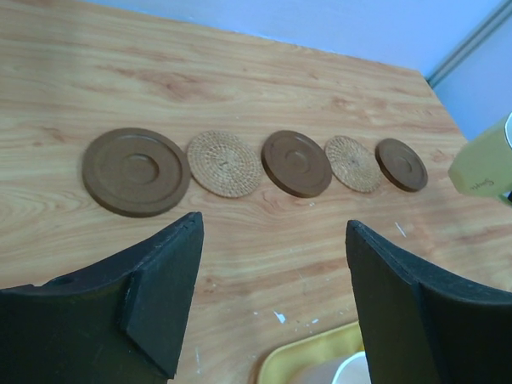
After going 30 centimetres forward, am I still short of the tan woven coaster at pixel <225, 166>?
no
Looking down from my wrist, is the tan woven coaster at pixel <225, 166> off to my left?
yes
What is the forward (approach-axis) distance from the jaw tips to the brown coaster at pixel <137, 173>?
around 15.0 centimetres
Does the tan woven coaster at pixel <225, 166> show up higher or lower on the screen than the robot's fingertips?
higher
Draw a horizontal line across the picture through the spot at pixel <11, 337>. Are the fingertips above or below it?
above
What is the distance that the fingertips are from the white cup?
around 17.1 centimetres
